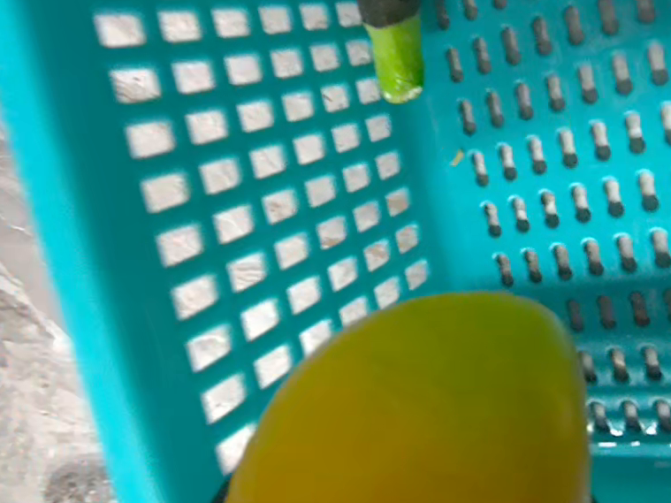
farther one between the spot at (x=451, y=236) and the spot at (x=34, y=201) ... the spot at (x=451, y=236)
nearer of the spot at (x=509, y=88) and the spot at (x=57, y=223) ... the spot at (x=57, y=223)
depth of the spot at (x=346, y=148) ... 16.0 centimeters
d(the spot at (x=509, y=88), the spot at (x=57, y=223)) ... 11.7 centimeters
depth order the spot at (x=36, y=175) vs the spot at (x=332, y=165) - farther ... the spot at (x=332, y=165)
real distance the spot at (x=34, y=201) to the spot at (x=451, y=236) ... 11.3 centimeters
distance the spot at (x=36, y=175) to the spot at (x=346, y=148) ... 7.4 centimeters
